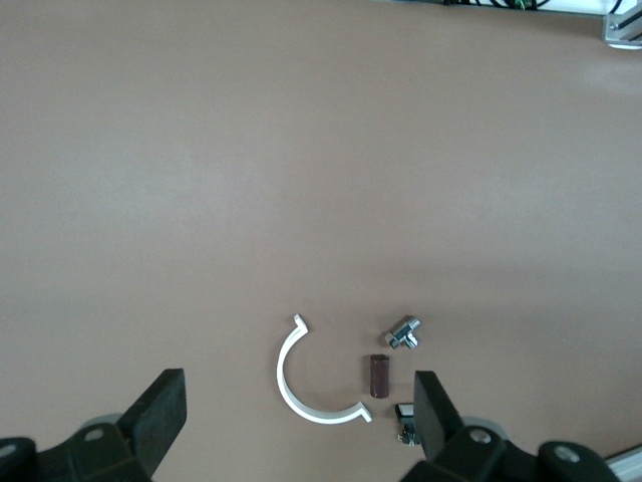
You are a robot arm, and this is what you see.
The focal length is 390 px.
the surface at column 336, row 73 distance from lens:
59 cm
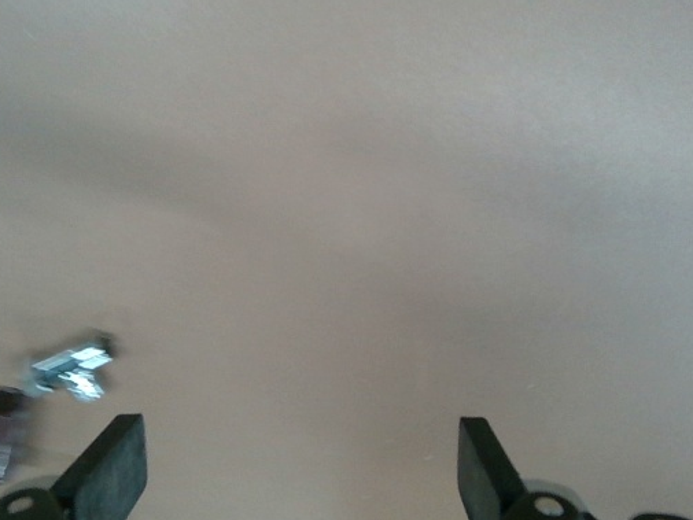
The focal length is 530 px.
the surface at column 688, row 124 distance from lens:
33 cm
